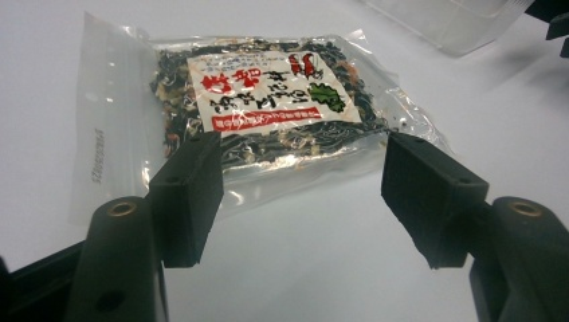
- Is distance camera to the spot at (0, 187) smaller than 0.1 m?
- Nope.
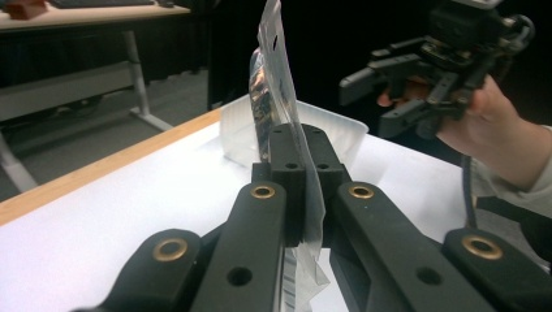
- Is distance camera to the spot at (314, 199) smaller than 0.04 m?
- Nope.
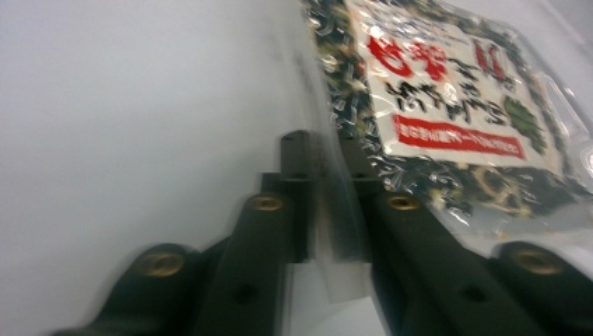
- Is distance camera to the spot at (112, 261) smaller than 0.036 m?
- Nope.
